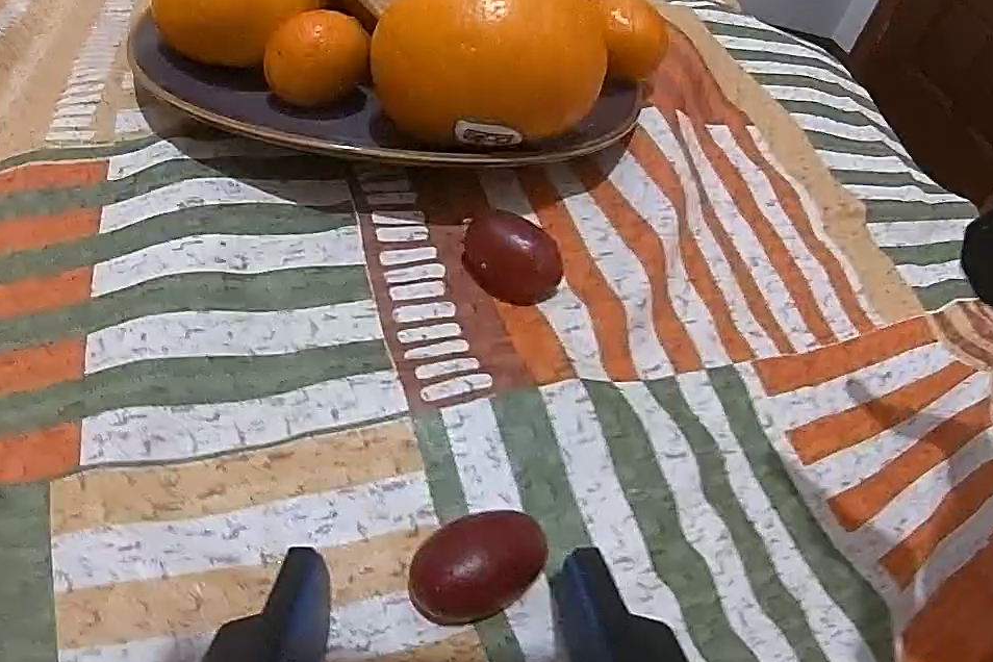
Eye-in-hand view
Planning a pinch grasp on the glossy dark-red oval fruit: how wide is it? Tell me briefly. The glossy dark-red oval fruit: about 29 mm.
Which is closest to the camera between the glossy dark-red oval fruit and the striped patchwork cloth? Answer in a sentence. The glossy dark-red oval fruit is nearer the lens.
